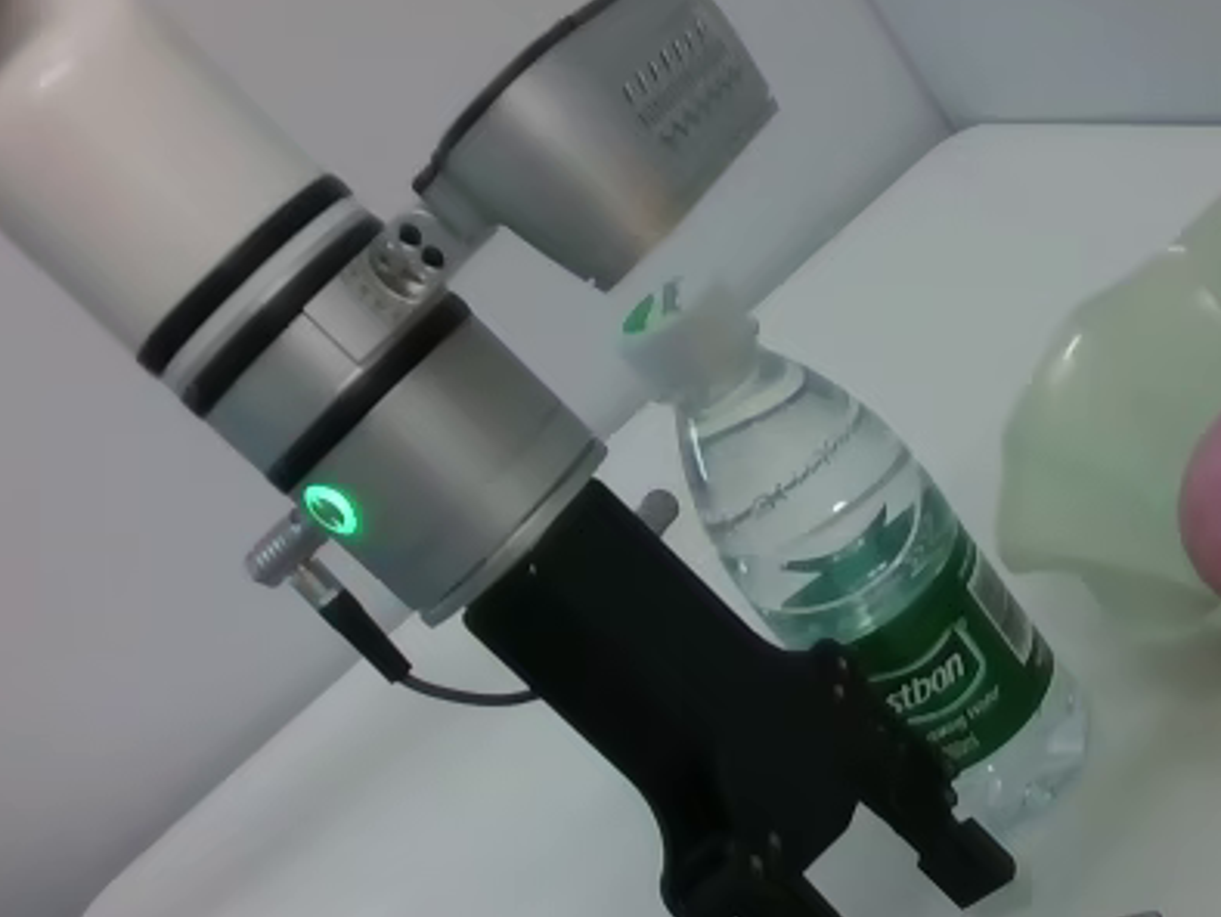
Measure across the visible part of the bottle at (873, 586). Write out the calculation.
True size ≈ 17.9 cm
Edge pixels: (662, 291), (1035, 813)
Size in the image = √((1035 − 662)² + (813 − 291)²) = 642 px
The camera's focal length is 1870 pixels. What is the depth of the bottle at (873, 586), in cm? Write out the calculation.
Distance = focal length × true size ÷ size in the image = 1870 × 17.9 ÷ 642 = 52.1 cm
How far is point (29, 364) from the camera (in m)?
0.83
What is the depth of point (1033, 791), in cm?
52.5
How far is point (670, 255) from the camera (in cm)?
95.5
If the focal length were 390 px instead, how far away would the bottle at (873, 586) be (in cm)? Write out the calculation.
Distance = focal length × true size ÷ size in the image = 390 × 17.9 ÷ 642 = 10.9 cm
